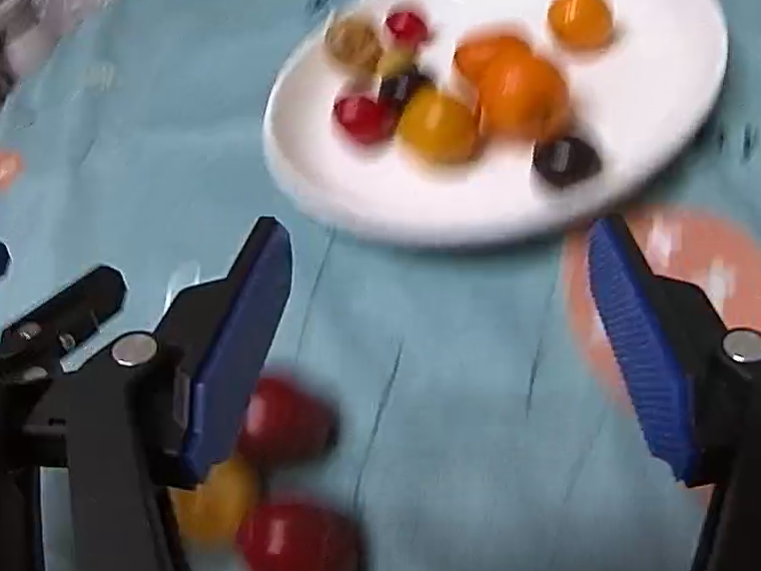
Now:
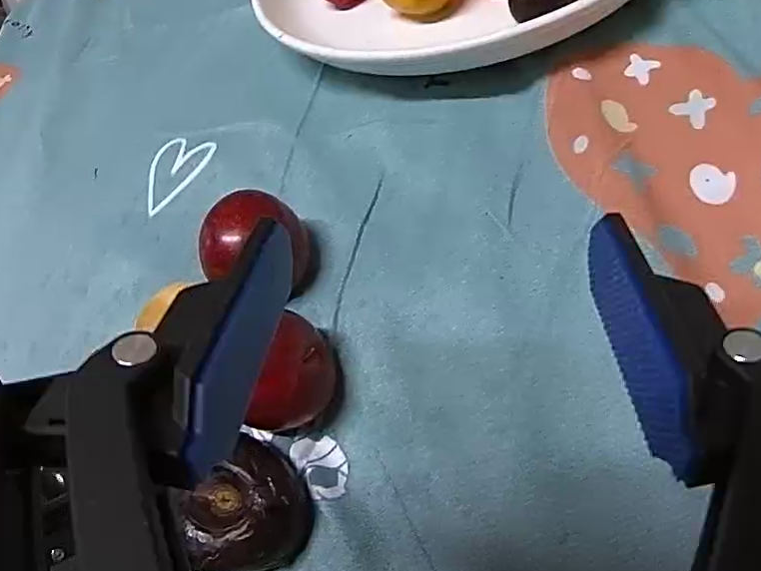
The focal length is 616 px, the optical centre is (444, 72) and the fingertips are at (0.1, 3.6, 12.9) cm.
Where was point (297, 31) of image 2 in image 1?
[313, 174]
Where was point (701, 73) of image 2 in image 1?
[724, 244]
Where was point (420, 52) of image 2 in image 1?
[440, 221]
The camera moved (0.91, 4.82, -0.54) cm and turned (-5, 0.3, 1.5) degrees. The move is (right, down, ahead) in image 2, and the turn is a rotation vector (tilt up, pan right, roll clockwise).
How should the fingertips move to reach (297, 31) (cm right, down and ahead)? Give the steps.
Same point in image 1: (313, 174)
Lens distortion: small
With the camera's turn undone = (313, 174) rotated by (5, -0.3, -1.5) degrees = (313, 123)
Parallax in y = 123 - 31 = 92 px
Pixels from centre = 123 - 72 = 51 px
Depth = (focal length × move down - pixels from centre × move ahead) / parallax = (616 × 4.82 - 51 × (-0.54)) / 92 = (2969.12 - (-27.54)) / 92 = 2996.66 / 92 = 32.6 cm
Right of the camera ≈ -8.0 cm
Down from the camera ≈ -2.2 cm
Offset = (right, down, depth) - fingertips = (-8.0, -2.2, 32.6) - (0.1, 3.6, 12.9) = (-8.1, -5.8, 19.7) cm
If I closed now, would that point be between the fingertips? no
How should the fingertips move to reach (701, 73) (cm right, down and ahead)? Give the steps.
Same point in image 1: (724, 244)
Lens distortion: too large to triangulate
Estimated depth ≈ 23.1 cm
Right of the camera ≈ 10.3 cm
Down from the camera ≈ 0.0 cm
Offset = (right, down, depth) - fingertips = (10.3, 0.0, 23.1) - (0.1, 3.6, 12.9) = (10.2, -3.6, 10.2) cm
If I closed now, would that point be between the fingertips? no
